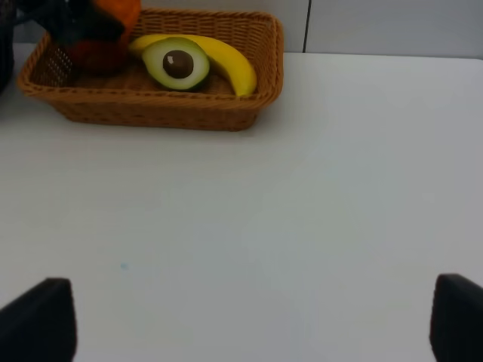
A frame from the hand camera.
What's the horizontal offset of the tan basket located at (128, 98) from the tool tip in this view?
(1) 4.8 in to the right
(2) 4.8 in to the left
2
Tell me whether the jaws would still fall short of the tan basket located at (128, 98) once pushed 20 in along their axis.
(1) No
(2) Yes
1
